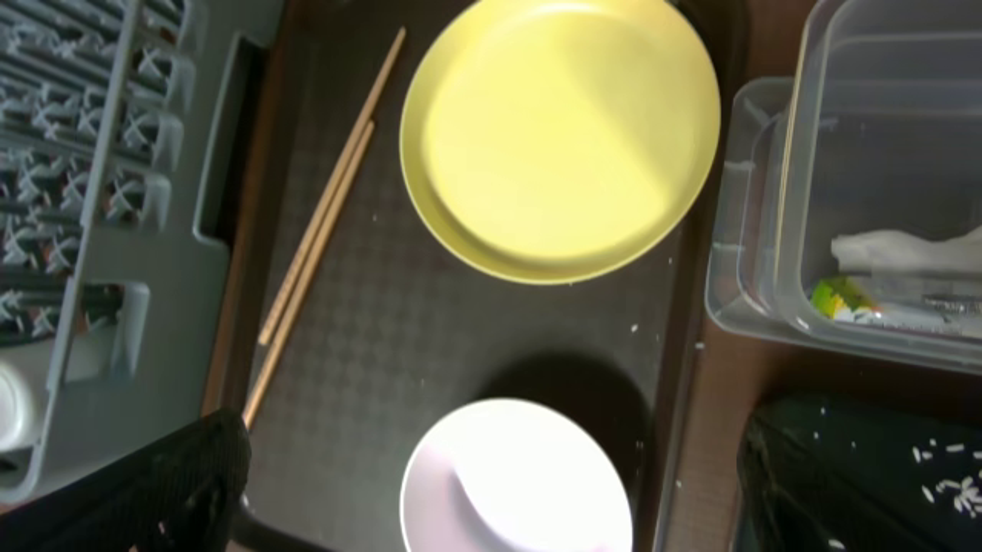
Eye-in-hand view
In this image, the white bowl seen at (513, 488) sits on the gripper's right.
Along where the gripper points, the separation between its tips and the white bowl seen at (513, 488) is 14cm.
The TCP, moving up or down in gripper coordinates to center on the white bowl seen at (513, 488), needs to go 17cm down.
